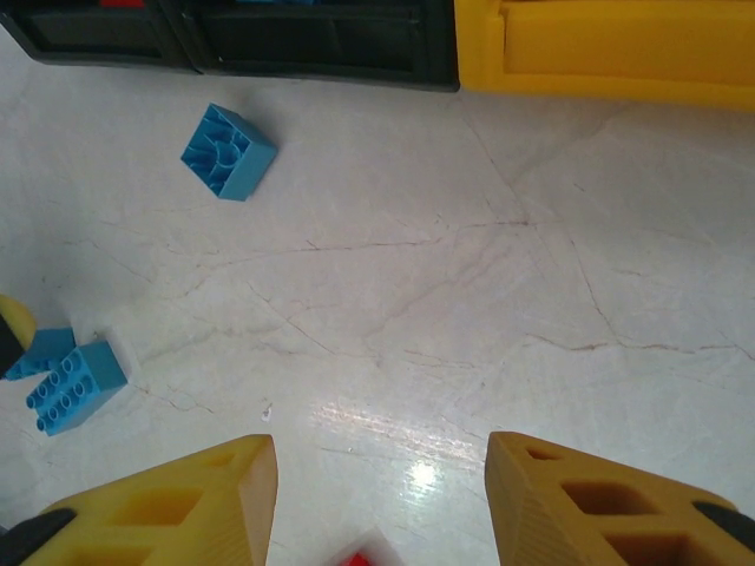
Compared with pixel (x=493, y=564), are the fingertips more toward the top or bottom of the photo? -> top
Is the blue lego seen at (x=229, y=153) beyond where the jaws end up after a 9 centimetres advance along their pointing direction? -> yes
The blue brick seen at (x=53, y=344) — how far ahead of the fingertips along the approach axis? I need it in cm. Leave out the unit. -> 17.7
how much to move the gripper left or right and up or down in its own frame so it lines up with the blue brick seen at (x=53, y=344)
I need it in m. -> left: 0.205, then down: 0.092
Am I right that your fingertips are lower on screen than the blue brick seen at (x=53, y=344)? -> yes
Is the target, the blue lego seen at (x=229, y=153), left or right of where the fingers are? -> left
